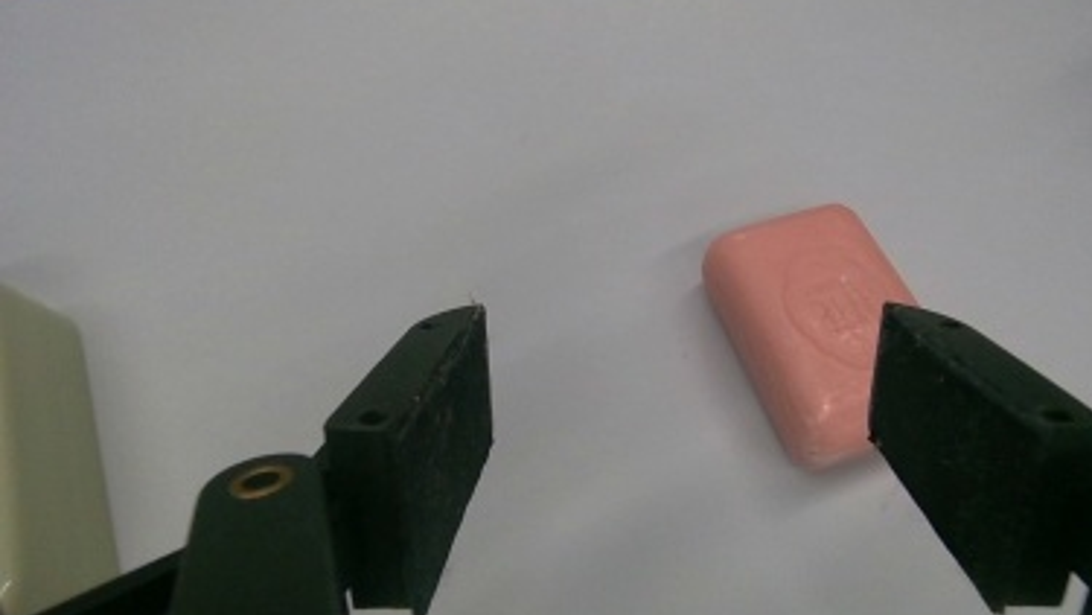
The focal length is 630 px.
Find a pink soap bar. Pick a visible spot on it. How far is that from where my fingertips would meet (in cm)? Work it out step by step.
Where the fingertips would meet: pixel (671, 354), depth ≈ 11.4 cm
Pink soap bar: pixel (799, 275), depth ≈ 19.4 cm
Ahead = object depth - fingertip depth = 19.4 - 11.4 = 8.0 cm
Right of the fingertips ≈ 4.6 cm
Down from the fingertips ≈ -1.9 cm
Total distance = √(ahead² + right² + down²) = √(8.0² + 4.6² + (-1.9)²) = 9.4 cm
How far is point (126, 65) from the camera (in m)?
0.27
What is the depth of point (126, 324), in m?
0.21
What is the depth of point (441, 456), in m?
0.08
